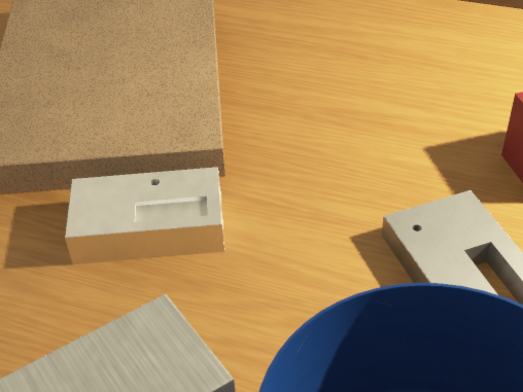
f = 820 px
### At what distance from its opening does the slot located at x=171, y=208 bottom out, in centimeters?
0.3

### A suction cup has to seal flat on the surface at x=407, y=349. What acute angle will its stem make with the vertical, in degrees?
81

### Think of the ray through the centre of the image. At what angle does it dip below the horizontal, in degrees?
42

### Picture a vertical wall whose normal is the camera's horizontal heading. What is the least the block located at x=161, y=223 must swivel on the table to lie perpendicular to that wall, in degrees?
87

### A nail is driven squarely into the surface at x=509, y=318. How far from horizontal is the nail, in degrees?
4

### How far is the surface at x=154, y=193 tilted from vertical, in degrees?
90

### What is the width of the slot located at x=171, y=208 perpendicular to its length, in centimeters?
1.8

